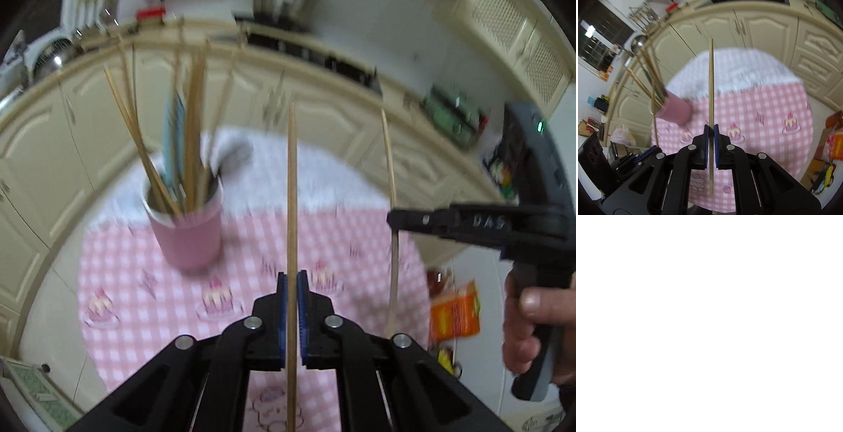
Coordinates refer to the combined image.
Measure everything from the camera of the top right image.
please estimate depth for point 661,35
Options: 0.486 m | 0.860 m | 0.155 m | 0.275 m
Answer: 0.860 m
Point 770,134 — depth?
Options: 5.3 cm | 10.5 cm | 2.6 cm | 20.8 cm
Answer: 20.8 cm
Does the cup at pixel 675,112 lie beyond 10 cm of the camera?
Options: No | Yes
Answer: Yes
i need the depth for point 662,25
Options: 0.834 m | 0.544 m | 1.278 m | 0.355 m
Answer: 0.834 m
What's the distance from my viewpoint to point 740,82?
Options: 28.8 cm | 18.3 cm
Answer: 28.8 cm
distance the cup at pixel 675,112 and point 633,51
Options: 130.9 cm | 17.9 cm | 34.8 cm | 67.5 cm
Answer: 130.9 cm
